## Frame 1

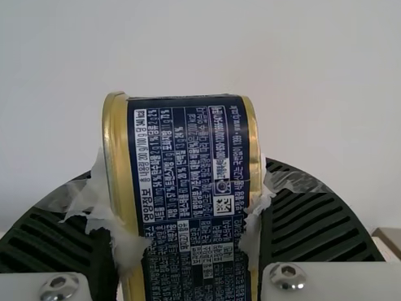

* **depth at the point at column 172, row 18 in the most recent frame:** 44.1 centimeters
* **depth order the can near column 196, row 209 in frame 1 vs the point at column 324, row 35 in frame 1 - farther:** The point at column 324, row 35 in frame 1
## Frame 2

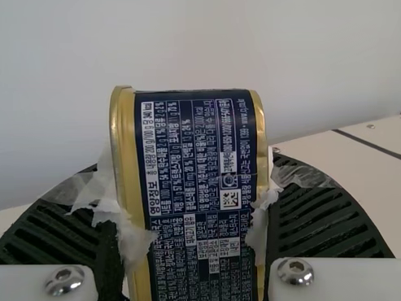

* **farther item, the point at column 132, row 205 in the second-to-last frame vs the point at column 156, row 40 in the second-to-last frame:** The point at column 156, row 40 in the second-to-last frame
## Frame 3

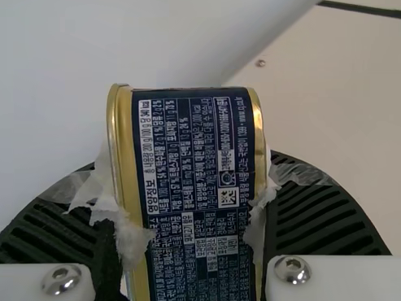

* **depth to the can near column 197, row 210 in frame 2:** 10.0 centimeters
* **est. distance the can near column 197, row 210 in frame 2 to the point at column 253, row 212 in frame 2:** 1.8 centimeters
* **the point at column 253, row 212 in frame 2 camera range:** 10.1 centimeters
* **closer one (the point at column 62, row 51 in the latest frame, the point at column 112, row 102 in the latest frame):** The point at column 112, row 102 in the latest frame
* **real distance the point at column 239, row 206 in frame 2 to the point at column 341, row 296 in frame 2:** 4.5 centimeters
